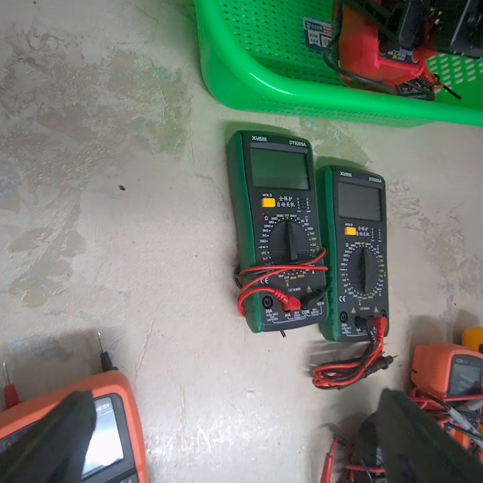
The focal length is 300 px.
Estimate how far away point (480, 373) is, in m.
0.341
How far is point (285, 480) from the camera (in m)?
0.276
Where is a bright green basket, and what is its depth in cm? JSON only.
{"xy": [262, 72], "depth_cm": 19.6}
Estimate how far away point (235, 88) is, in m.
0.245
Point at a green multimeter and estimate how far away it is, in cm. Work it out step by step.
Position in the image: (351, 190)
Edges: (350, 167), (355, 340)
Size in pixels = √((355 − 350)² + (340 − 167)²) = 173 px
Real size ≈ 16.4 cm
Depth = focal length × real size / size in pixels = 300 × 16.4 / 173 = 28.4 cm
